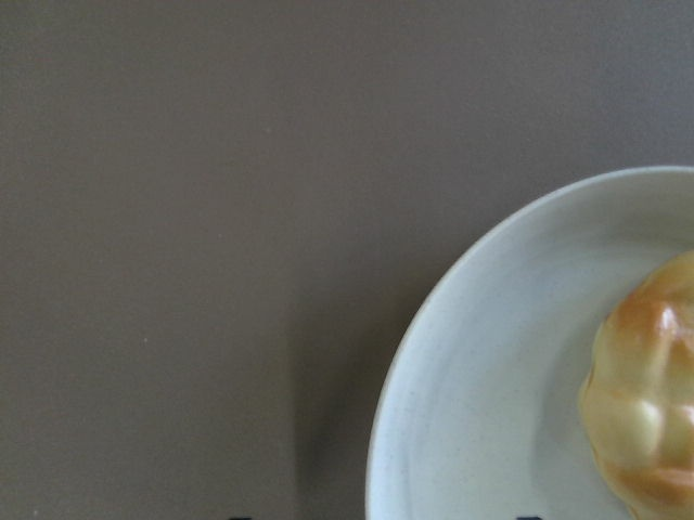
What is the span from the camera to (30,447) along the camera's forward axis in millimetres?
166

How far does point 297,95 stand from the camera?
182 mm

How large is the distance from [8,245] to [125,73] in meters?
0.071

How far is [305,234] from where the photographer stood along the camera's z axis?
7.05 inches

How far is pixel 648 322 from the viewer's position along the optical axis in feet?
0.518

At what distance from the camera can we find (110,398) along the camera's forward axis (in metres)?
0.169

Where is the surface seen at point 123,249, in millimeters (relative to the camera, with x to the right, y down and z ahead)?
(-77, -5, 173)

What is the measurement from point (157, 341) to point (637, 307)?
0.519 feet

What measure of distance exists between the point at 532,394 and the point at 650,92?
126 millimetres

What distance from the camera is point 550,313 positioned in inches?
6.94

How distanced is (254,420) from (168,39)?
138 mm

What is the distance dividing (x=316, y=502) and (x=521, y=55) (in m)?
0.179

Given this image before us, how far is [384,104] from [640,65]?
10.3cm

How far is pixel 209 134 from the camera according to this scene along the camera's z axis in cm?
17.9

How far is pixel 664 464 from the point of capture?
154 millimetres

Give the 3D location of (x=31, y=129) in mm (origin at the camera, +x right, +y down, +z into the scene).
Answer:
(-109, -46, 173)

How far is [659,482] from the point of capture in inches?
6.05

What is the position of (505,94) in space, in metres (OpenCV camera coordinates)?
(0.060, -0.063, 0.190)

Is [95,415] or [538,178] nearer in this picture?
[95,415]

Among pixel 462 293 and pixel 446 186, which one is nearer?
pixel 462 293
